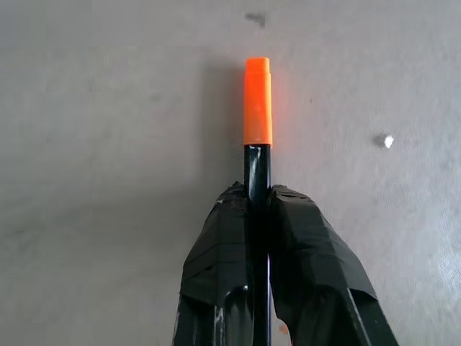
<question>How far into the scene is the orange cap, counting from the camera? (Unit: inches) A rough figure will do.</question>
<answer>4 inches</answer>
